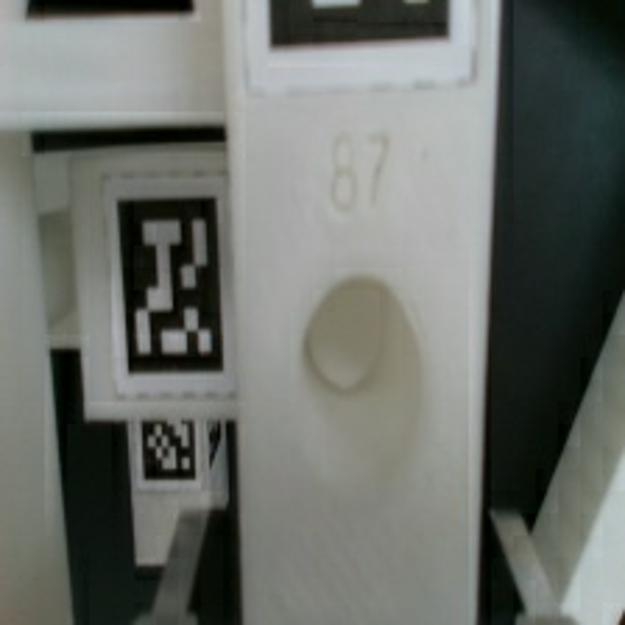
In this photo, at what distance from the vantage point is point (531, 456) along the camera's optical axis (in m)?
0.188

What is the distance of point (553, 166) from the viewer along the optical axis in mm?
173

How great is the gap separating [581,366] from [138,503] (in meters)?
0.175

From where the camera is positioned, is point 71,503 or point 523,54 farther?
point 71,503

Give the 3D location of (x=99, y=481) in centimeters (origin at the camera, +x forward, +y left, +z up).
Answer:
(20.2, 10.0, -4.5)

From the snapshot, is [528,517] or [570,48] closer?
[570,48]

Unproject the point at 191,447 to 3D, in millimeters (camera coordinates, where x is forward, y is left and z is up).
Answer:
(153, 44, -27)

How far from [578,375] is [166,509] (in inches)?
6.49

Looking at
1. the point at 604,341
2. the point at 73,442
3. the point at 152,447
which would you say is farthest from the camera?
the point at 73,442

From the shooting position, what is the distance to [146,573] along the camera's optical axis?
20.4 centimetres

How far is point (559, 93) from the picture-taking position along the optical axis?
170 millimetres

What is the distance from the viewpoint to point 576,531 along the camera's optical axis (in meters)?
0.164

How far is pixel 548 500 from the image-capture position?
0.183 m

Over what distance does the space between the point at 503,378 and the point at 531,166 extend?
49 millimetres

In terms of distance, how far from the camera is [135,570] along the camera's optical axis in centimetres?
20.6

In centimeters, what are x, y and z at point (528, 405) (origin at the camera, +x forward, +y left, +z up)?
(18.5, -8.9, -2.3)

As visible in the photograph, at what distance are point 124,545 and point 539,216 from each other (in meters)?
0.198

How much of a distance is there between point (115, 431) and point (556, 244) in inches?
7.58

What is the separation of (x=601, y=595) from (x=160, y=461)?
0.527ft

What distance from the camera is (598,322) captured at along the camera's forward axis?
0.587ft

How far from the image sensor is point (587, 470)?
0.547ft

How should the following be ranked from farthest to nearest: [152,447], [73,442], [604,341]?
[73,442], [604,341], [152,447]

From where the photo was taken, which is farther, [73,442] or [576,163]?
[73,442]
